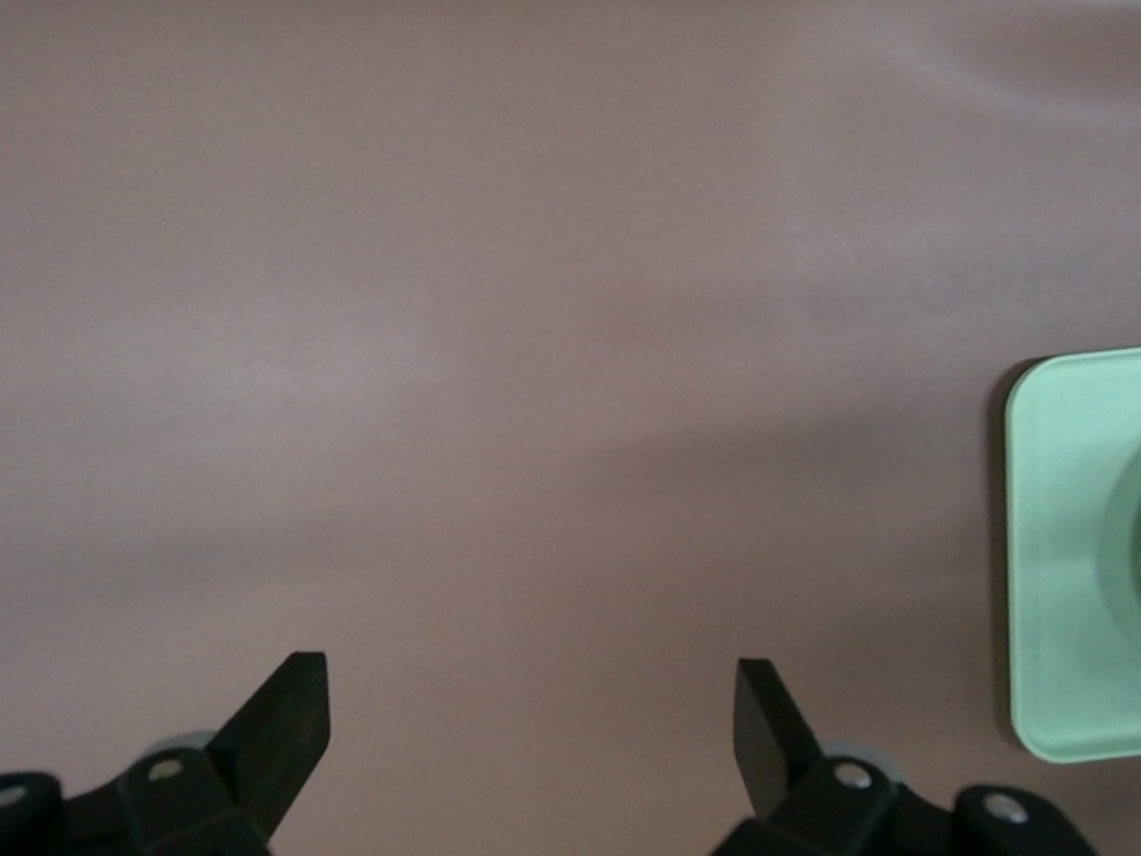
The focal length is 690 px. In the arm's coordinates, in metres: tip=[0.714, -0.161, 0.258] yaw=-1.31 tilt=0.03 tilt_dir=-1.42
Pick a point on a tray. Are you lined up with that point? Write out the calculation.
Tray: at (1079, 553)
Where the gripper would land: (546, 498)
Offset right in the picture ≈ 0.339 m
Offset up in the picture ≈ -0.043 m
Picture right, in the arm's axes = (cos(yaw), sin(yaw)) = (cos(-1.31), sin(-1.31)) = (0.258, -0.966)
Picture up, in the arm's axes = (-sin(yaw), cos(yaw)) = (0.966, 0.258)
Move = offset right * picture right + offset up * picture up = 0.339 * (0.258, -0.966) + (-0.043) * (0.966, 0.258) = (0.046, -0.339) m
Goal = tip + move = (0.714, -0.161) + (0.046, -0.339) = (0.760, -0.500) m
Distance to move = sqrt(0.046^2 + (-0.339)^2) = 0.342 m
Lined up (within 0.02 m)? 0.342 >= 0.02, so no
